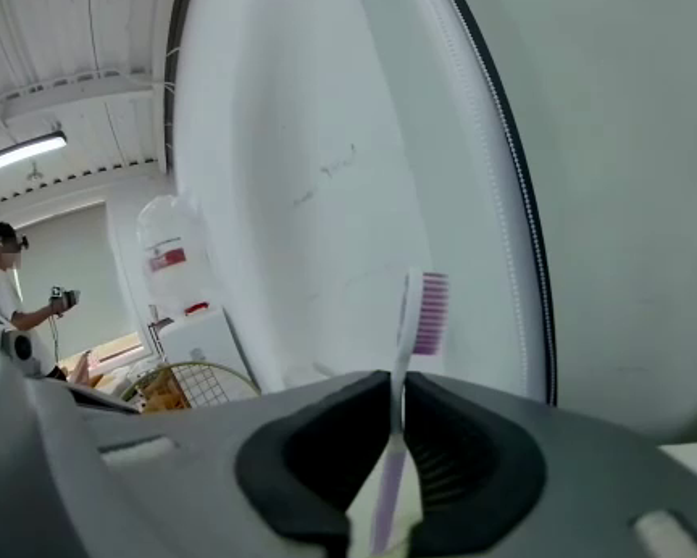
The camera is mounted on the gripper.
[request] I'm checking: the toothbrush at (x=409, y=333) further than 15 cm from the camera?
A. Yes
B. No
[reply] B
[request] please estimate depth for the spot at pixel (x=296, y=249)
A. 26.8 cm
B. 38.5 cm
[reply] A
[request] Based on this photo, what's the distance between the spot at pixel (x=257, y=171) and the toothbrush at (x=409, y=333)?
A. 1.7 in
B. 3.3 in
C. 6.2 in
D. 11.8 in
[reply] D
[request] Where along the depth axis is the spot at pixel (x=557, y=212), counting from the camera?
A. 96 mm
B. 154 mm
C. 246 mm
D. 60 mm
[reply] B
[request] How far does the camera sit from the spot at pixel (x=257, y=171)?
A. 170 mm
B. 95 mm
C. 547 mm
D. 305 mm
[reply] D
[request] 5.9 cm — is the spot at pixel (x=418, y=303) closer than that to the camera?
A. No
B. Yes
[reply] A
